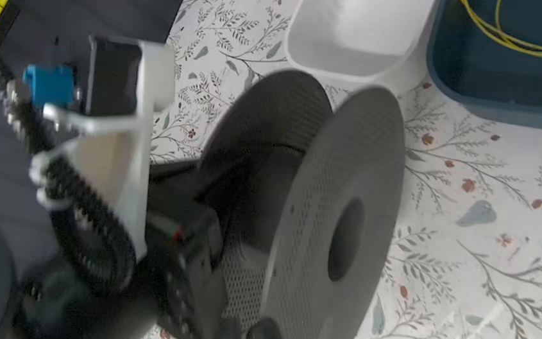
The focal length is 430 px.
The image puts the surface at (217, 313) at a depth of 215 millimetres.
The image puts the surface at (141, 223) at a depth of 193 millimetres.
The distance between the camera and the surface at (297, 269) comes out to 245 millimetres.
In the real scene, the surface at (187, 298) and the surface at (141, 223) are separated by 39 millimetres, point to point.
